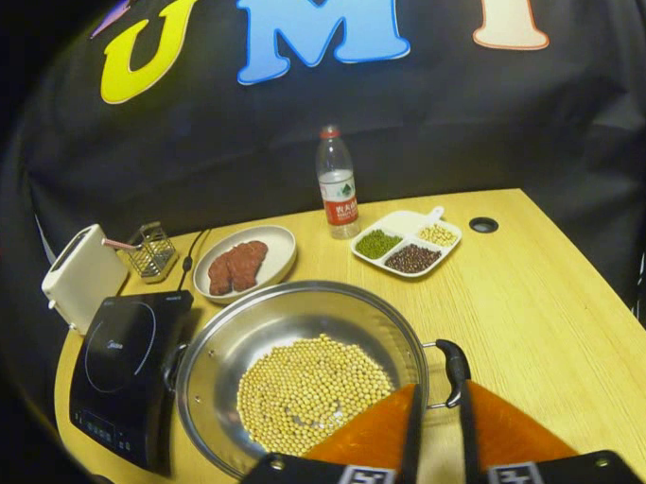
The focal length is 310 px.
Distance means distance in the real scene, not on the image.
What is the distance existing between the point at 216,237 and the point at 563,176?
2.722 feet

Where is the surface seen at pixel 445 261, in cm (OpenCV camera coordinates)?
(18.9, 3.4, 44.0)

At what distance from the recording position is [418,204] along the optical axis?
0.617 m

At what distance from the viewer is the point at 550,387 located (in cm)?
21.0

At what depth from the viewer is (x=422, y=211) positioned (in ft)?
1.925

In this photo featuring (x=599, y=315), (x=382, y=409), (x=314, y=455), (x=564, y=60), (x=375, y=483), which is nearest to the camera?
(x=375, y=483)

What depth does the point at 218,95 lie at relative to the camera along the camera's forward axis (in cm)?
56.3

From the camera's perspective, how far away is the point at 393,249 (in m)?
0.479

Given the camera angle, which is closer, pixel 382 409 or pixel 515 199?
pixel 382 409

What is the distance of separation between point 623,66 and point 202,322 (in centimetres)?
101.6

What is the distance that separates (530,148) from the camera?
52.0cm

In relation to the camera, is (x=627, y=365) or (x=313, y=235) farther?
(x=313, y=235)

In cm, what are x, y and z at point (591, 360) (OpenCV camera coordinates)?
(28.2, 15.2, 21.0)

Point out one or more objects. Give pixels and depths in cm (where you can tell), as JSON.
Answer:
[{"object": "desk", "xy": [547, 312], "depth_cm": 29.3}, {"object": "pot", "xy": [273, 332], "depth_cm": 34.3}, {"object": "white toaster", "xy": [78, 273]}, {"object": "small wire basket", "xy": [154, 251]}, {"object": "induction cooktop", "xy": [121, 369]}, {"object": "bottle", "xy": [336, 184], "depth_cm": 50.9}]

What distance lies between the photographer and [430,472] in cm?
18.6

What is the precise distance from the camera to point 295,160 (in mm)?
637

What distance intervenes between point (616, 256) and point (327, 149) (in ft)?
2.423

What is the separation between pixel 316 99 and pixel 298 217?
0.960ft
